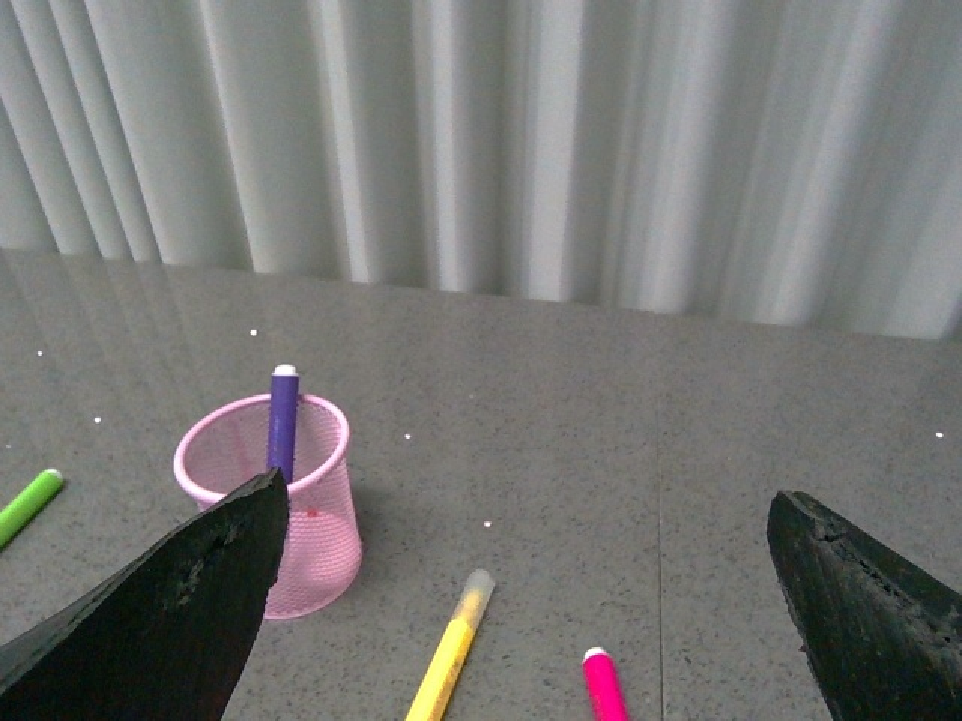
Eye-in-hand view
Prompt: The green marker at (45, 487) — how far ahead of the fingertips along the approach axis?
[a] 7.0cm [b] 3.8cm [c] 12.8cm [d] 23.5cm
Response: d

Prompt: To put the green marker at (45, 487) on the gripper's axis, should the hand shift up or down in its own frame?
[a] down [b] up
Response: a

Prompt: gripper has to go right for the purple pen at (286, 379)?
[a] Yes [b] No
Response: b

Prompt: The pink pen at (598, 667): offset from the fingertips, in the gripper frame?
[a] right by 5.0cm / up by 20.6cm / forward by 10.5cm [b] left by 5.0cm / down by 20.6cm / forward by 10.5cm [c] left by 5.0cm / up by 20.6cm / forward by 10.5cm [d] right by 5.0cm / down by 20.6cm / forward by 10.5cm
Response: d

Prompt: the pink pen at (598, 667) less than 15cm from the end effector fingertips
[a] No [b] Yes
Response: a

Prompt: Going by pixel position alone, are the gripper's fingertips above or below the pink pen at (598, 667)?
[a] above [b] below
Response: a

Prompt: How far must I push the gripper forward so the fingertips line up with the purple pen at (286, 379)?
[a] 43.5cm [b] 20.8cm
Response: b

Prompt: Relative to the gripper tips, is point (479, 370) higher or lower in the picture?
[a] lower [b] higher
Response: b

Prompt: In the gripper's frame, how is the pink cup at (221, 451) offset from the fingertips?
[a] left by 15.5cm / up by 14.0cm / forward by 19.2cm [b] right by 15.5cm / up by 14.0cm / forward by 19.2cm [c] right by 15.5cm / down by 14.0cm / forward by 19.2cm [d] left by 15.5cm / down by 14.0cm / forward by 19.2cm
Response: d

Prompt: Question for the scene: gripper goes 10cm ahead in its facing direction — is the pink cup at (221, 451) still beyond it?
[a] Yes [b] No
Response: a

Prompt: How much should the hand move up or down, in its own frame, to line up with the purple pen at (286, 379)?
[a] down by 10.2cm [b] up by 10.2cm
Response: a

